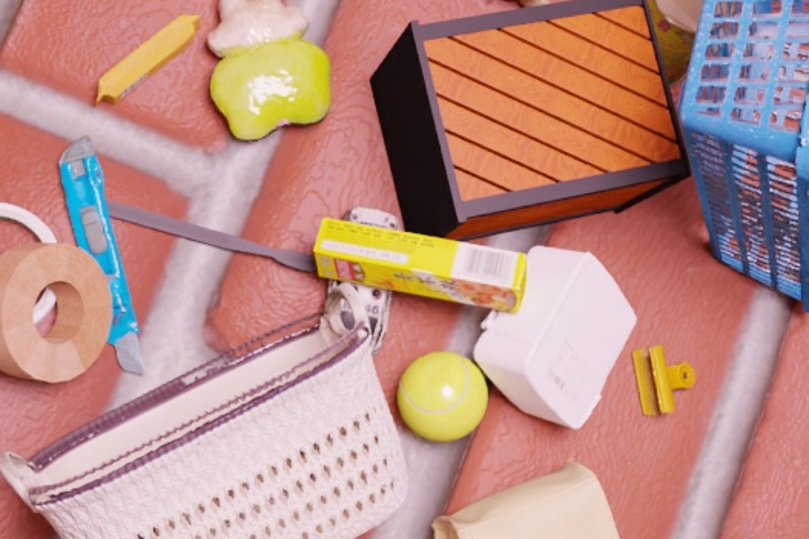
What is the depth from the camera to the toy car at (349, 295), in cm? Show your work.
Opposite edges: (374, 208), (349, 331)
Physical span across the view ≈ 9.2 cm
Span in the image = √((374 - 349)² + (331 - 208)²) = 126 px
Focal length ≈ 1410 px
Distance = focal length · physical span / span in the image = 1410 · 9.2 / 126 = 103.0 cm
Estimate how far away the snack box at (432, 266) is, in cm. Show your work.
Opposite edges: (314, 246), (525, 285)
Physical span across the view ≈ 15.0 cm
Span in the image = √((525 - 314)² + (285 - 246)²) = 215 px
Distance = focal length · physical span / span in the image = 1410 · 15.0 / 215 = 98.4 cm
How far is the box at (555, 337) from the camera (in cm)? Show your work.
Opposite edges: (593, 254), (518, 408)
Physical span across the view ≈ 12.6 cm
Span in the image = √((593 - 518)² + (408 - 254)²) = 171 px
Distance = focal length · physical span / span in the image = 1410 · 12.6 / 171 = 103.9 cm
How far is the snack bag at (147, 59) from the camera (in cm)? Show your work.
Opposite edges: (95, 99), (200, 17)
Physical span across the view ≈ 9.7 cm
Span in the image = √((200 - 95)² + (99 - 17)²) = 133 px
Distance = focal length · physical span / span in the image = 1410 · 9.7 / 133 = 102.8 cm
